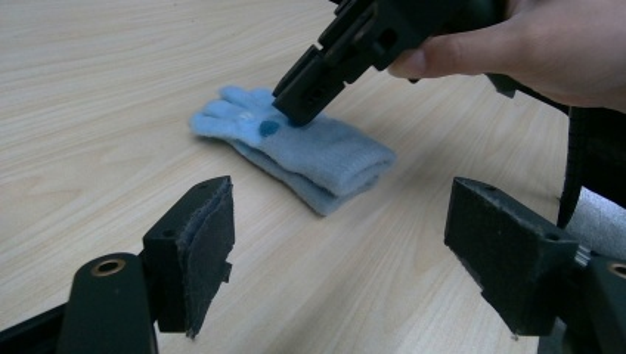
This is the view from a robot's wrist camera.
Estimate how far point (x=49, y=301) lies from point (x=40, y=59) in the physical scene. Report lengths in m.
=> They're about 0.207 m apart.
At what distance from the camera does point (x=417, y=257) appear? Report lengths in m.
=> The camera is 0.187 m from point (x=417, y=257).
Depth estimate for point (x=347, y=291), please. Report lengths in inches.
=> Somewhere near 6.4 in.
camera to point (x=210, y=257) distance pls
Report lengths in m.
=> Approximately 0.080 m.
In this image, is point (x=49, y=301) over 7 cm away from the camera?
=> yes
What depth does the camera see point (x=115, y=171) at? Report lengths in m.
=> The camera is 0.185 m from point (x=115, y=171).
